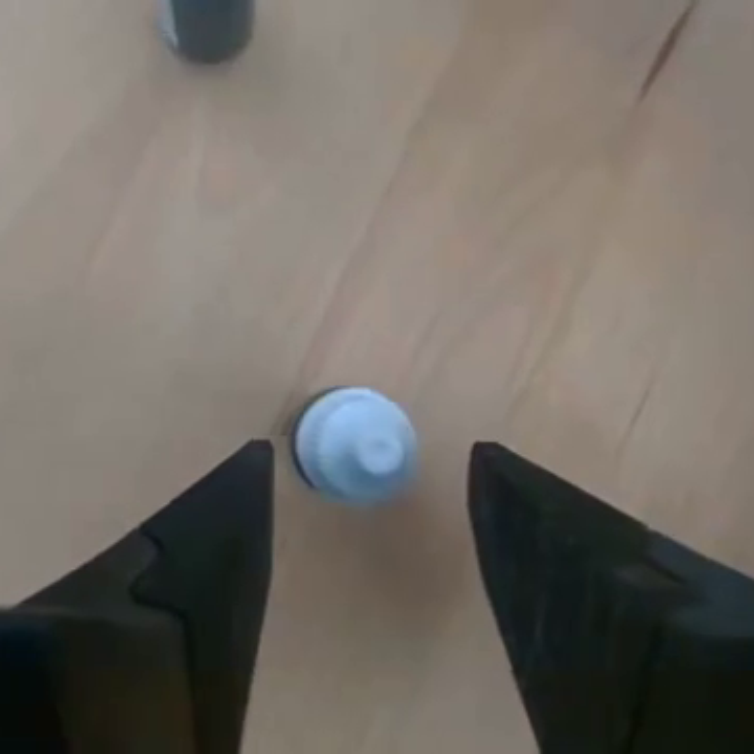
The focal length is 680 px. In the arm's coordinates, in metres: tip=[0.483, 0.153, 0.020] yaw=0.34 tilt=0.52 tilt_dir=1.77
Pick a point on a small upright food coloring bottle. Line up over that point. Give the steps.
Small upright food coloring bottle: pixel (357, 445)
Going straight down, the gripper lands at: (368, 494)
Offset right in the picture: about -0.002 m
Offset up in the picture: about 0.008 m
Picture right, in the arm's axes = (cos(yaw), sin(yaw)) = (cos(0.34), sin(0.34)) = (0.943, 0.333)
Picture up, in the arm's axes = (-sin(yaw), cos(yaw)) = (-0.333, 0.943)
Move = offset right * picture right + offset up * picture up = -0.002 * (0.943, 0.333) + 0.008 * (-0.333, 0.943) = (-0.005, 0.007) m
New position = tip + move = (0.483, 0.153) + (-0.005, 0.007) = (0.478, 0.160) m
Length of the move = sqrt((-0.005)^2 + 0.007^2) = 0.009 m
Lined up before the move (within 0.02 m)? 0.009 < 0.02, so yes
